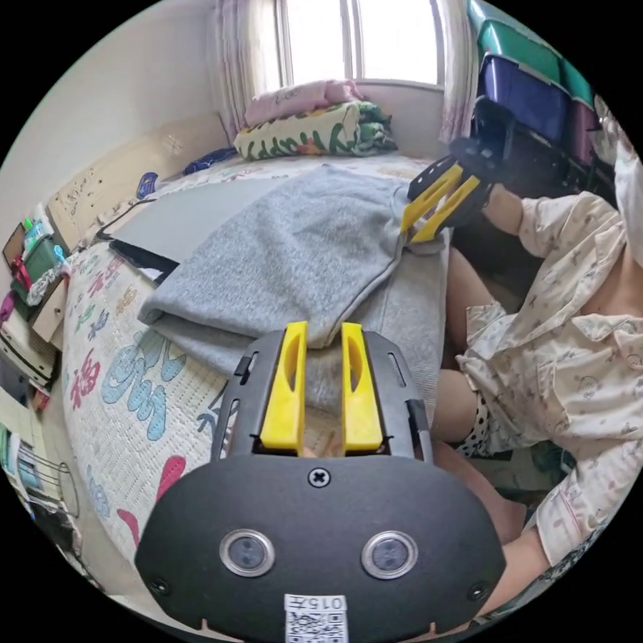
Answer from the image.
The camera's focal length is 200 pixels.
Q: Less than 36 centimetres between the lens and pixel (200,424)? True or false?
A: True
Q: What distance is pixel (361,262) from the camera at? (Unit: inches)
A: 11.5 inches, roughly.
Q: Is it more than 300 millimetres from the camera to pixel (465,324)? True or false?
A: True
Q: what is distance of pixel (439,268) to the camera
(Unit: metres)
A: Roughly 0.298 metres.
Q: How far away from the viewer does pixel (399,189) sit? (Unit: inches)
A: Around 15.8 inches.
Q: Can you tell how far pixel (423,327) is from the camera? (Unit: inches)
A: 9.3 inches or so.
